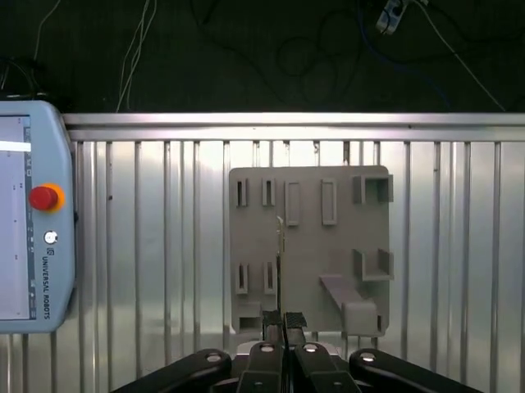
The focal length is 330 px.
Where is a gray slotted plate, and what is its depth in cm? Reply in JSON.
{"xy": [316, 246], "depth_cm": 42.4}
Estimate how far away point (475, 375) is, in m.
0.427
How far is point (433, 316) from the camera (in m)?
0.429
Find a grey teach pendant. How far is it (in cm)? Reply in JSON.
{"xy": [34, 214], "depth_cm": 40.6}
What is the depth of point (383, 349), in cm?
43.1
